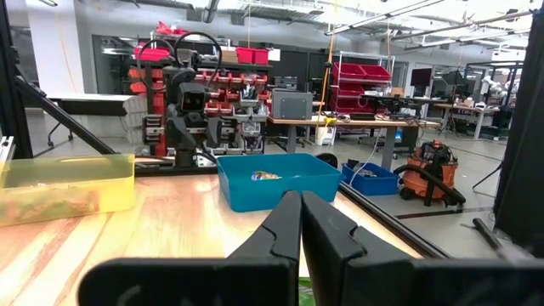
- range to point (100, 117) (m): 3.6
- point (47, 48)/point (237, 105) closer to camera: point (237, 105)
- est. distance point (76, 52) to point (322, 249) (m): 5.4
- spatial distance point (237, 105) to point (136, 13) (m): 3.5
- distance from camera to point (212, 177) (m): 0.7
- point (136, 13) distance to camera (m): 4.5
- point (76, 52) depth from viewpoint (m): 4.2
